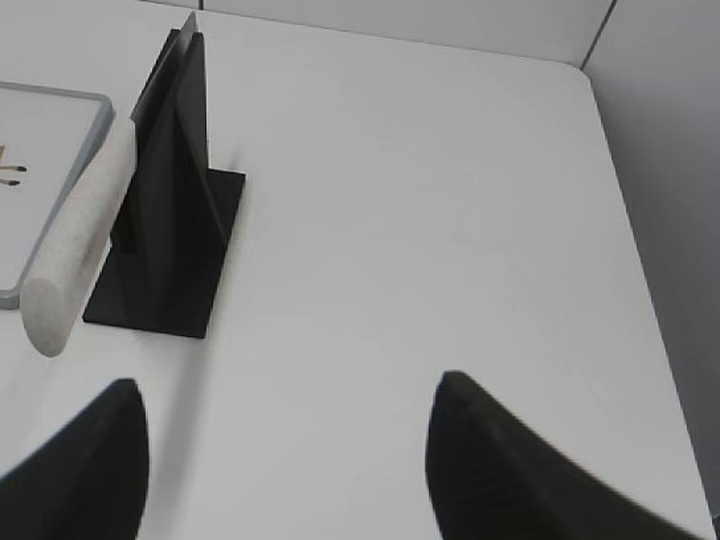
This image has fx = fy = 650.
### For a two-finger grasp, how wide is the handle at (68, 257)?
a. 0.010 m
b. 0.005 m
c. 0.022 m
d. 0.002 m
c

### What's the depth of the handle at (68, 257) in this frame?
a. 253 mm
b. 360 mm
a

